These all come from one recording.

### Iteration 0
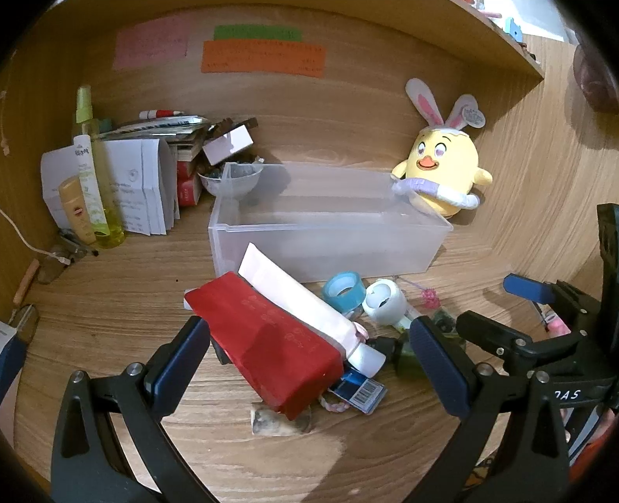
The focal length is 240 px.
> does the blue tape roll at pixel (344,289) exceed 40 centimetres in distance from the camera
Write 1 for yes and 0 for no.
0
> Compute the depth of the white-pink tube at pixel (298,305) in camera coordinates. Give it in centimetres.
18.5 centimetres
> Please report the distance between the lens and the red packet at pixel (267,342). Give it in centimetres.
15.1 centimetres

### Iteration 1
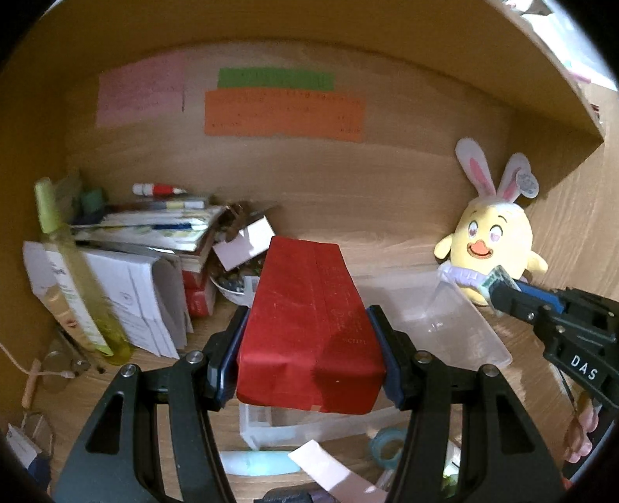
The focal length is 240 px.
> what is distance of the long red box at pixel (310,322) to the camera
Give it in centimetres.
9.7 centimetres
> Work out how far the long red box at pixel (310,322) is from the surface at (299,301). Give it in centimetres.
1.5 centimetres
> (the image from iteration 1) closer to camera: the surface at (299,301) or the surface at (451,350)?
the surface at (299,301)

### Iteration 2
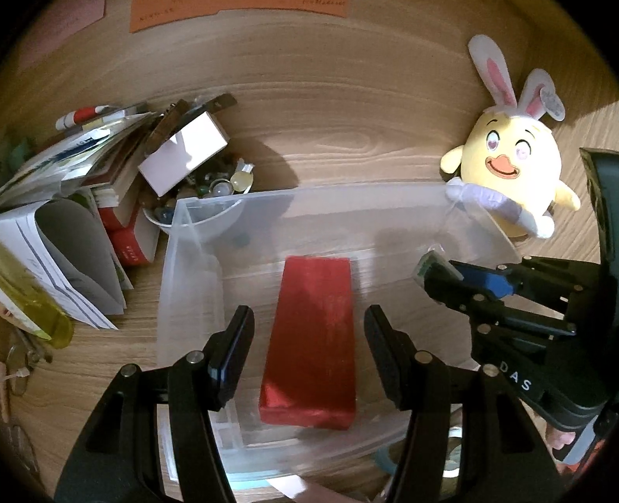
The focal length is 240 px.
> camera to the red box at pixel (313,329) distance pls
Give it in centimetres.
15.7 centimetres

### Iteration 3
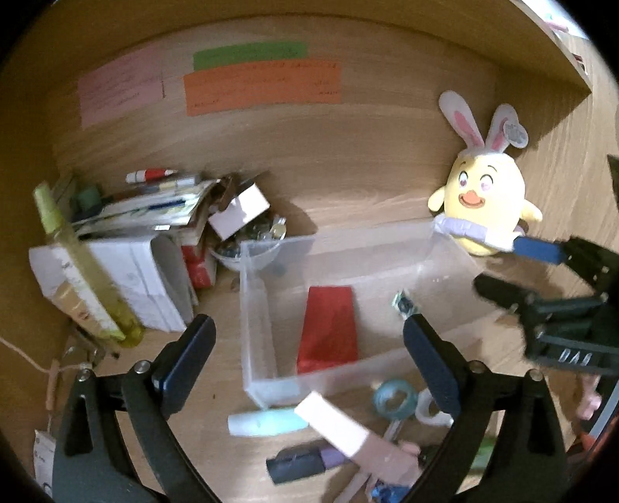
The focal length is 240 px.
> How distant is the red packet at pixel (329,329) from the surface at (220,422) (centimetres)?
14.7 centimetres
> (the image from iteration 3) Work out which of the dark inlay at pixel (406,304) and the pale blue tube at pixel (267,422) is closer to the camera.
the pale blue tube

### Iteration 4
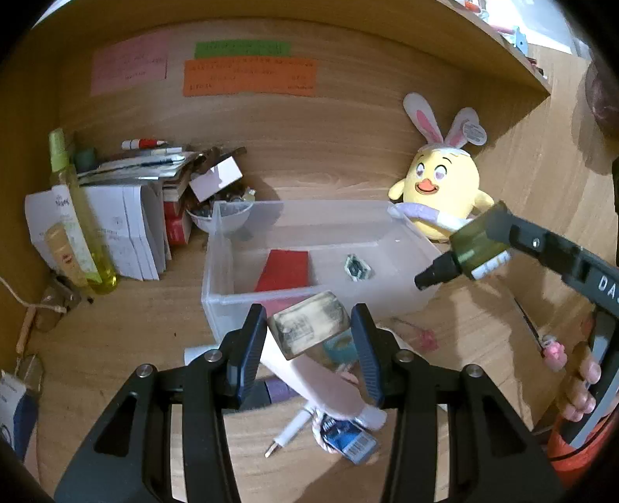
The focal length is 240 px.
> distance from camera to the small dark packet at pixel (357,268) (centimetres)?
31.0 centimetres
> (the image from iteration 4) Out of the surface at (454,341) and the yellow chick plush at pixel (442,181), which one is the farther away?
the yellow chick plush at pixel (442,181)

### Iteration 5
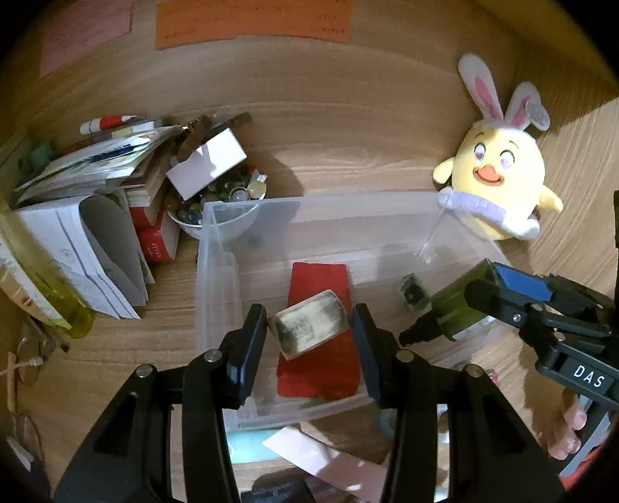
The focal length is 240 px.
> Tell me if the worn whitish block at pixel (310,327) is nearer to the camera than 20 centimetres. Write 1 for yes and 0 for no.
1
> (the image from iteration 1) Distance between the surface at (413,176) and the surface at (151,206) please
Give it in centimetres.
37.1 centimetres
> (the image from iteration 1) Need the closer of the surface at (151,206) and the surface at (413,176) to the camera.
the surface at (151,206)
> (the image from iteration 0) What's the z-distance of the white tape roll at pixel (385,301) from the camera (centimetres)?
20.3 centimetres
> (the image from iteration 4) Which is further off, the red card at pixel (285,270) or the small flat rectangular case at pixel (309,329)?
the red card
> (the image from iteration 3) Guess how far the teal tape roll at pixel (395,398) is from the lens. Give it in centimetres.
19.0 centimetres
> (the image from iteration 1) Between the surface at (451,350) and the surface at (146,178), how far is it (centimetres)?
47.5 centimetres
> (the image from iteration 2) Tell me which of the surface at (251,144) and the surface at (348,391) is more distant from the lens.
the surface at (251,144)
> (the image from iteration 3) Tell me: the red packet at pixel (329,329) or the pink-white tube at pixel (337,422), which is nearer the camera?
the pink-white tube
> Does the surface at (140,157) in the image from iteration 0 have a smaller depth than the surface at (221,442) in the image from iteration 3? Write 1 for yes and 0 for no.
0
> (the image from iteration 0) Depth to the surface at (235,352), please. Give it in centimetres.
14.1 centimetres
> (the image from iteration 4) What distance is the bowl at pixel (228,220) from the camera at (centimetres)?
30.6 centimetres
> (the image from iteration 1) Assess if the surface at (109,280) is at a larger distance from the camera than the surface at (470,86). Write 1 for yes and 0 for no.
0
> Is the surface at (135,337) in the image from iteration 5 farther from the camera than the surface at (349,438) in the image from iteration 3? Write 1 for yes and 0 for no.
1
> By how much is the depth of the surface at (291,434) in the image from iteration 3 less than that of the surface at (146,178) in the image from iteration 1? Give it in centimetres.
9.9 centimetres
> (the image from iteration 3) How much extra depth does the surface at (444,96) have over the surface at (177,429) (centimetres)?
12.0 centimetres
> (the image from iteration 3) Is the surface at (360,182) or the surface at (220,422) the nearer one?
the surface at (220,422)
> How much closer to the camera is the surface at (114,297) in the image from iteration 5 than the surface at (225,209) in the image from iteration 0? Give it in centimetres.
8.3 centimetres
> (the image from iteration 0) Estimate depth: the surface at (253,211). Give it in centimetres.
35.0 centimetres
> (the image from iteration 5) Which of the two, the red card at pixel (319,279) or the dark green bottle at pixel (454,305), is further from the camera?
the red card
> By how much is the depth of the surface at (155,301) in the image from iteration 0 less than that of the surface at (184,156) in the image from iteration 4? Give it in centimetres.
4.4 centimetres
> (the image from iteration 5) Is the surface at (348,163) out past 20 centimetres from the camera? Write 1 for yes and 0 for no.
1
